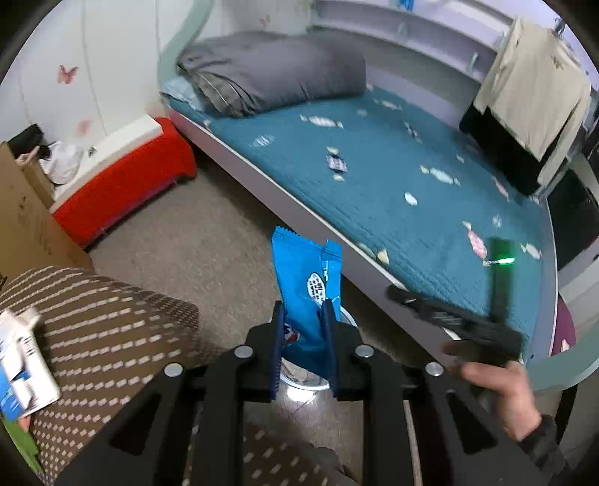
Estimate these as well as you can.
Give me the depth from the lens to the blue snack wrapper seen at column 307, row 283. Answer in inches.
About 4.8 in.
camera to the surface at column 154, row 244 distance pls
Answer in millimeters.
About 935 mm.
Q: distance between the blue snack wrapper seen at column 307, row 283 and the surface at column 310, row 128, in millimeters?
About 808 mm.
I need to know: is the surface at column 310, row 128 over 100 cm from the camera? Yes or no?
No.
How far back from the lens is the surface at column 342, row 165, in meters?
About 0.660 m.
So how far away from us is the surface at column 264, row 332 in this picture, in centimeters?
About 8.8 cm.
